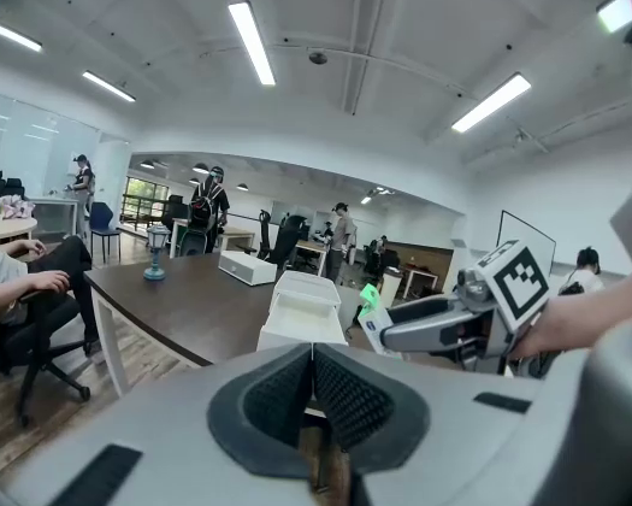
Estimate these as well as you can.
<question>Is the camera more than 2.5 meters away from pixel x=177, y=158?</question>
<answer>Yes</answer>
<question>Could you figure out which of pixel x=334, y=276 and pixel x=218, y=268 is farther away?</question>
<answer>Pixel x=334, y=276</answer>
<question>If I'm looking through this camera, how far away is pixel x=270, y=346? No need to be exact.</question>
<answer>Around 0.3 meters</answer>
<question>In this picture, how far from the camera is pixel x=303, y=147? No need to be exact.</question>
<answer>Around 2.9 meters</answer>
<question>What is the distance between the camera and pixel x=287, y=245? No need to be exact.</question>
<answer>Around 1.9 meters</answer>
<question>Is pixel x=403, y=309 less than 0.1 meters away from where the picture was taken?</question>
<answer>No</answer>
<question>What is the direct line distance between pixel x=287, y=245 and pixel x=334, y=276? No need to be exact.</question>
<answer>Around 1.6 meters</answer>
